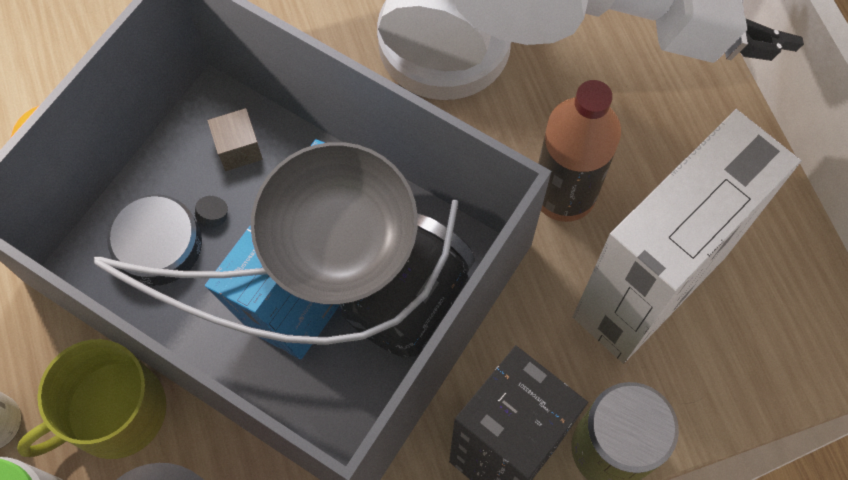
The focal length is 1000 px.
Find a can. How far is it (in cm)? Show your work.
Pixel: (155, 237)
Opposite edges: (110, 224), (201, 237)
Apparent span = sqrt((201 - 110)**2 + (237 - 224)**2) = 92 px
Real span ~ 8.8 cm
Depth = focal length * real span / apparent span = 1000 * 8.8 / 92 = 95.7 cm
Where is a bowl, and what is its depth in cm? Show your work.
Pixel: (334, 223)
Opposite edges: (251, 223), (416, 223)
Apparent span = 416 - 251 = 165 px
Real span ~ 13.9 cm
Depth = focal length * real span / apparent span = 1000 * 13.9 / 165 = 84.2 cm
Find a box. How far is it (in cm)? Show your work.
Pixel: (513, 421)
Opposite edges: (473, 396), (549, 456)
Apparent span = sqrt((549 - 473)**2 + (456 - 396)**2) = 97 px
Real span ~ 6.9 cm
Depth = focal length * real span / apparent span = 1000 * 6.9 / 97 = 71.1 cm
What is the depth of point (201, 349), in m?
0.95
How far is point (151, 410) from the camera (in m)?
0.89
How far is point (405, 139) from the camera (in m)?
0.94
